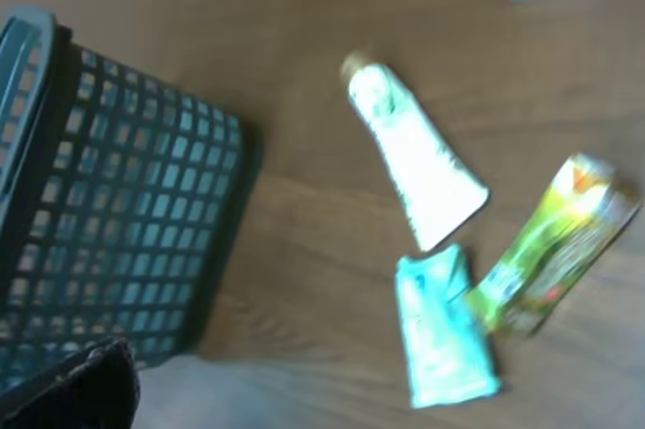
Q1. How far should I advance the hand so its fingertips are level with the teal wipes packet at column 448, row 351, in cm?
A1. 25.3

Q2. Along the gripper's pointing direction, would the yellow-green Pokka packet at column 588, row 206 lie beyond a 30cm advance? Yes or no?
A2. no

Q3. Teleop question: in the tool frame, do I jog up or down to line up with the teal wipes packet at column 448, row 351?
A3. down

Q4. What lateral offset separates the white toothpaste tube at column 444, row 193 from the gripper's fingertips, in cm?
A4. 4.5 right

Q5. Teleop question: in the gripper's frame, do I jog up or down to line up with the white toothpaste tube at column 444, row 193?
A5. down

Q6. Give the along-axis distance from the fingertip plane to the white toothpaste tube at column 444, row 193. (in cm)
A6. 34.6

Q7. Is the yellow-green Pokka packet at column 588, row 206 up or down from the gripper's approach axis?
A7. down

